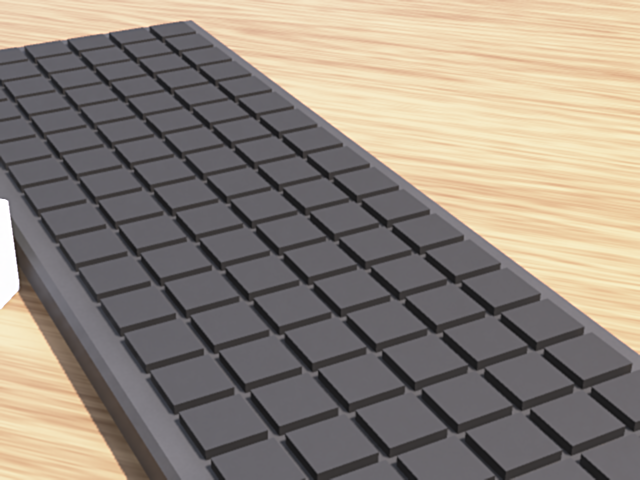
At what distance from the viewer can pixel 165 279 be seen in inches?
13.14

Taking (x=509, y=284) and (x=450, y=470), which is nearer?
(x=450, y=470)

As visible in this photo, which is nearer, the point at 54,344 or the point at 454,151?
the point at 54,344

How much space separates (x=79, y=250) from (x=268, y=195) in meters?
0.066

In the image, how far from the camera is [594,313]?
35.0cm

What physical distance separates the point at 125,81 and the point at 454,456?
0.827ft

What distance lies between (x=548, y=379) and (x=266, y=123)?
0.177 meters

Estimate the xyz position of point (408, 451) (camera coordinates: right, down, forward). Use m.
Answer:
(0.021, 0.049, 0.272)

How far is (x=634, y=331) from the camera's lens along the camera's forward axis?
0.342 meters

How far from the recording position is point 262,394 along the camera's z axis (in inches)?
11.24

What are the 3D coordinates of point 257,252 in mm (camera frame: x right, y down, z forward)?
(-19, 4, 346)

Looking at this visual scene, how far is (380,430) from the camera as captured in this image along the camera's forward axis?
10.78 inches

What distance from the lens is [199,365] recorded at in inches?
11.64

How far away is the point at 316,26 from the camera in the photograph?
22.64 inches

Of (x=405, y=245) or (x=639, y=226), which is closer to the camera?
(x=405, y=245)

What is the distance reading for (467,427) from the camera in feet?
0.913

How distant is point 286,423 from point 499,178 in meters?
0.183
